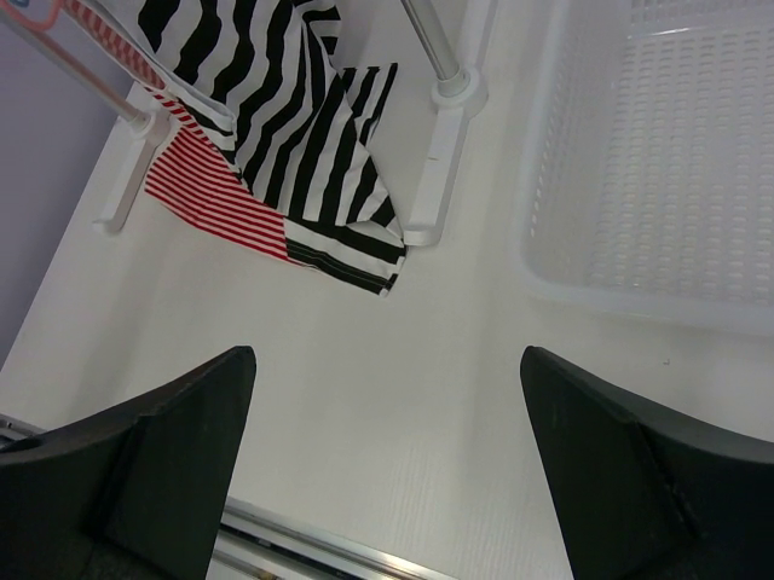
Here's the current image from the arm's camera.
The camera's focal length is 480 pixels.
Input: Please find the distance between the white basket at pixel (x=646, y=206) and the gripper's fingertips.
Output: About 34.2 centimeters
